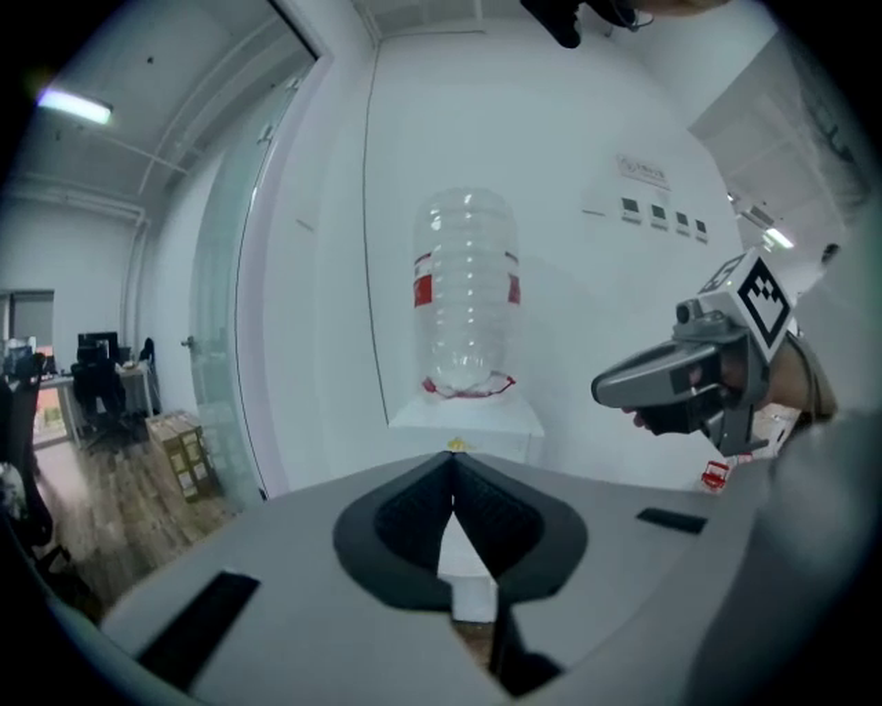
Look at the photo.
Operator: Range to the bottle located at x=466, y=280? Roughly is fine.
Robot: Roughly 39 centimetres.
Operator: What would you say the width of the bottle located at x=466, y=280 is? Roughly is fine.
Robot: Roughly 21 centimetres.
